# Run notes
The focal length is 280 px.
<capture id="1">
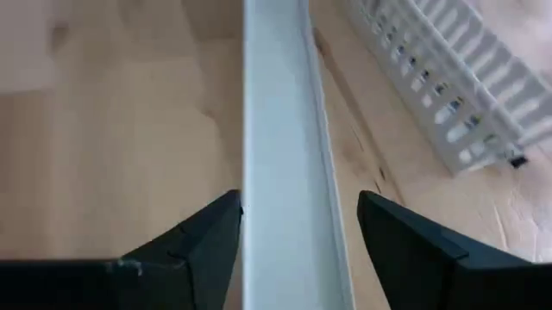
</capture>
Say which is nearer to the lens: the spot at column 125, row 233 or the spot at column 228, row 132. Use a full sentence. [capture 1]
Between the spot at column 125, row 233 and the spot at column 228, row 132, the one more in the foreground is the spot at column 125, row 233.

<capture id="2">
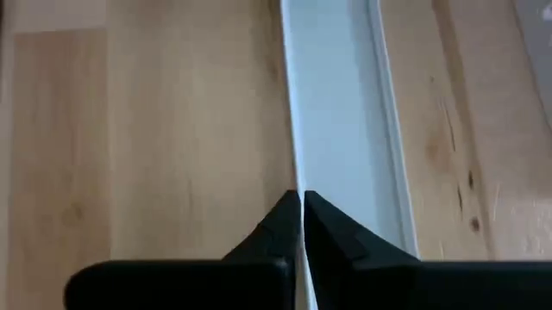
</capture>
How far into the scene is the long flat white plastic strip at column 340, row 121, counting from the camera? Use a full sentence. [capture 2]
As far as I can tell, the long flat white plastic strip at column 340, row 121 is 14 cm from the camera.

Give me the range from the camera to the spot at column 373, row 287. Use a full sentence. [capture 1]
The estimated depth of the spot at column 373, row 287 from the camera is 14 cm.

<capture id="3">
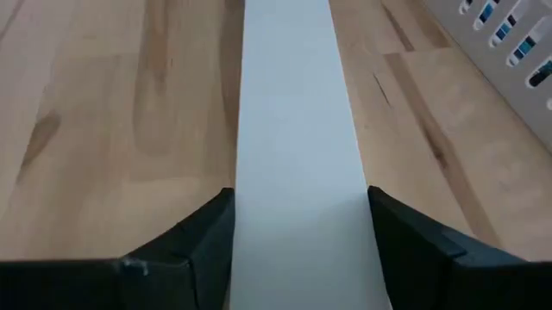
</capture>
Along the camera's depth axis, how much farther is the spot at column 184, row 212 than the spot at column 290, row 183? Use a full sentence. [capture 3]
Seen from the camera, the spot at column 184, row 212 lies further off than the spot at column 290, row 183 by about 3 cm.

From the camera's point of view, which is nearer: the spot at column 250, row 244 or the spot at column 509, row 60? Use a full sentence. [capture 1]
Of the two, the spot at column 250, row 244 and the spot at column 509, row 60, the one nearest the camera is the spot at column 250, row 244.

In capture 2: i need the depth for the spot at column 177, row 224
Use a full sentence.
The range from the camera to the spot at column 177, row 224 is 13 cm.

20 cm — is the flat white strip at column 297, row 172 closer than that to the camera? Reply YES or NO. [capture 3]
YES

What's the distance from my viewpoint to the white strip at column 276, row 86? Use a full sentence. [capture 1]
The distance between the lens and the white strip at column 276, row 86 is 19 cm.

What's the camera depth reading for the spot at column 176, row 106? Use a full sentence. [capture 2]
The estimated depth of the spot at column 176, row 106 from the camera is 14 cm.

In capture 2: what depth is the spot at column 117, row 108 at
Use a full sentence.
The distance between the lens and the spot at column 117, row 108 is 14 cm.

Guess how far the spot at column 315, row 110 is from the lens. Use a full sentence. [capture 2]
In camera coordinates, the spot at column 315, row 110 has a depth of 14 cm.

